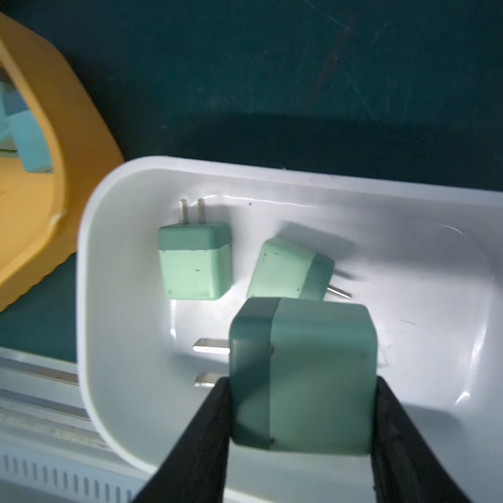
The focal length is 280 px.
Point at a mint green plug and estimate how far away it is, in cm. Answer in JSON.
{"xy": [294, 271], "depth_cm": 17.0}
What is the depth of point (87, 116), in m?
0.184
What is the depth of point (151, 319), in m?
0.206
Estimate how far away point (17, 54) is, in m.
0.149
